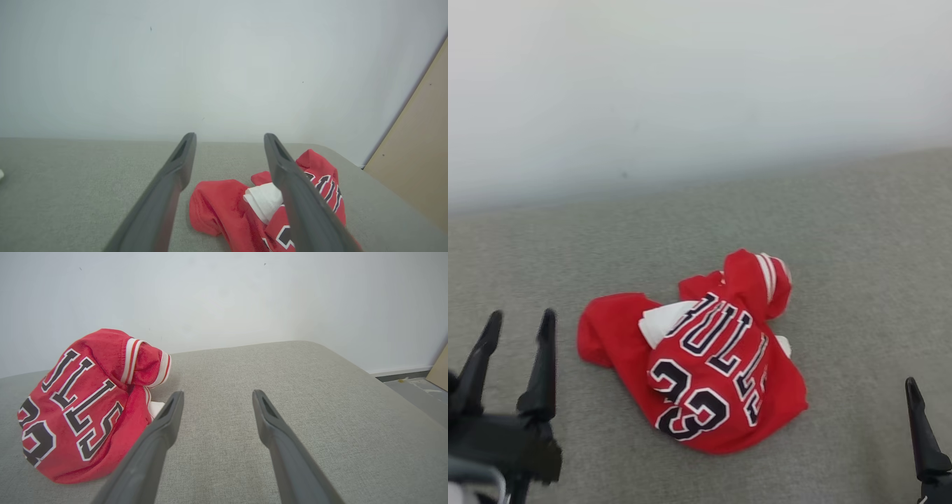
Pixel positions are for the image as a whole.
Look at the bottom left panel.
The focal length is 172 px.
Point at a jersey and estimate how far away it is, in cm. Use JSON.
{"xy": [87, 405], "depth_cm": 18.6}
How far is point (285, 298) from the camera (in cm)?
59.7
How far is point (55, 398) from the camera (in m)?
0.187
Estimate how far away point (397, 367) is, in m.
0.802
